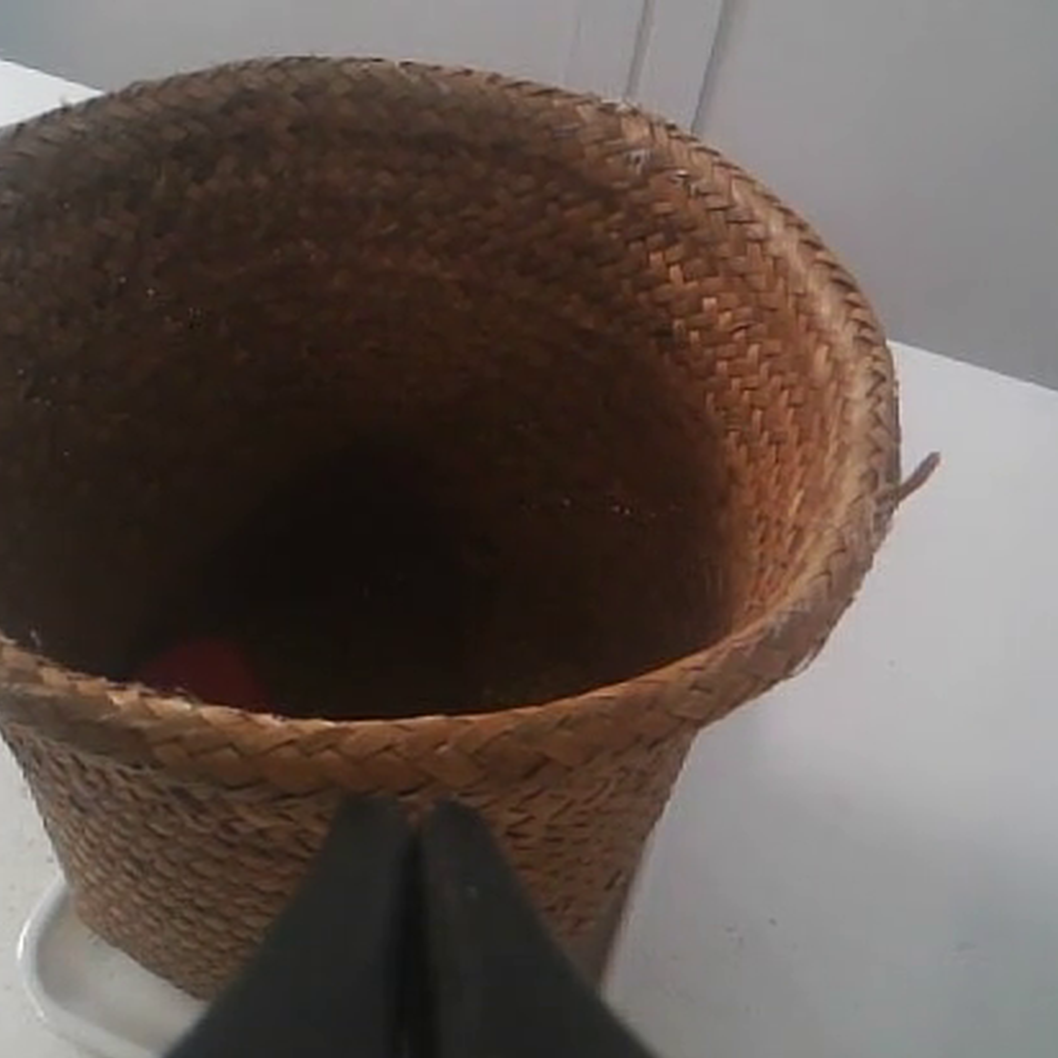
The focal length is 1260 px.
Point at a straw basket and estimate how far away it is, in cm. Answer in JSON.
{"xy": [335, 435], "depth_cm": 49.0}
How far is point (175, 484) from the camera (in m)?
0.462
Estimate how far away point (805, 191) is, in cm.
106.2
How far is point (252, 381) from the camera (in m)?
0.457
